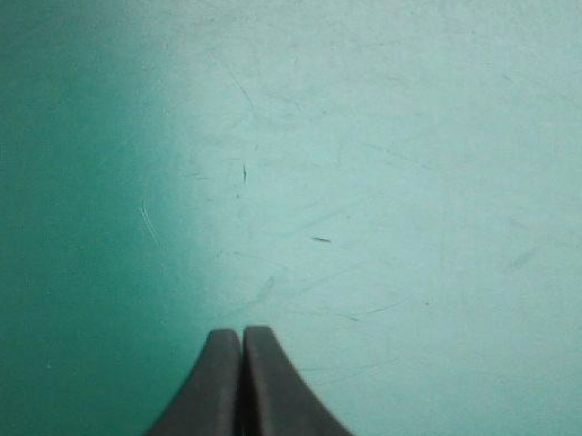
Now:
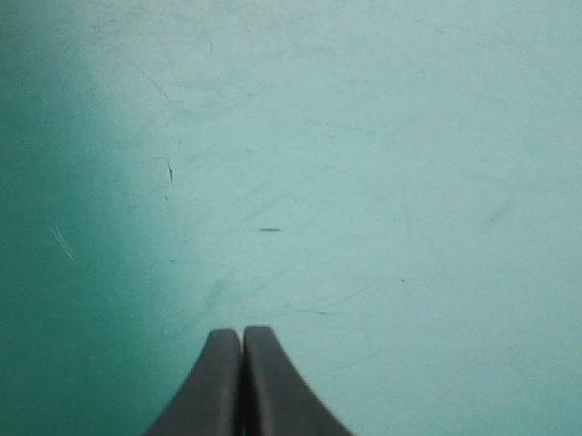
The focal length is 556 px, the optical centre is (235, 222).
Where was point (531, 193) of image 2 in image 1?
[555, 244]
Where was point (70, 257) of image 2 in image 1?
[151, 235]
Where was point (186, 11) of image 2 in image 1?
[279, 21]
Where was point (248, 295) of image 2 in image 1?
[295, 293]
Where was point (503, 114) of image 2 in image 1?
[547, 168]
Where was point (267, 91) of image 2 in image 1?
[340, 112]
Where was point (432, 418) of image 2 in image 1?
[429, 419]
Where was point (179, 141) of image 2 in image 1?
[256, 146]
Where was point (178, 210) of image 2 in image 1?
[247, 209]
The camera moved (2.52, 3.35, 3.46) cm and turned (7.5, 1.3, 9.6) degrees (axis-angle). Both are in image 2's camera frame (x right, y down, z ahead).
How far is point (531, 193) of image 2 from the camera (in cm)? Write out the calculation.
In image 1: (555, 244)
Lens distortion: small
With the camera's turn undone = (555, 244) rotated by (-7.5, -1.3, -9.6) degrees = (546, 264)
Parallax in y = 264 − 193 = 71 px
Pixels from centre = 264 − 222 = 42 px
Depth = (focal length × move down − pixels from centre × move ahead) / parallax = (556 × 3.35 − 42 × 3.46) / 71 = (1862.6 − 145.32) / 71 = 1717.28 / 71 = 24.2 cm
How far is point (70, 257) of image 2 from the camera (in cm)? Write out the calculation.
In image 1: (151, 235)
Lens distortion: small
With the camera's turn undone = (151, 235) rotated by (-7.5, -1.3, -9.6) degrees = (146, 324)
Parallax in x = 146 − 70 = 76 px
Pixels from centre = 146 − 235 = -89 px
Depth = (focal length × move right − pixels from centre × move ahead) / parallax = (556 × 2.52 − (-89) × 3.46) / 76 = (1401.12 − (-307.94)) / 76 = 1709.06 / 76 = 22.5 cm
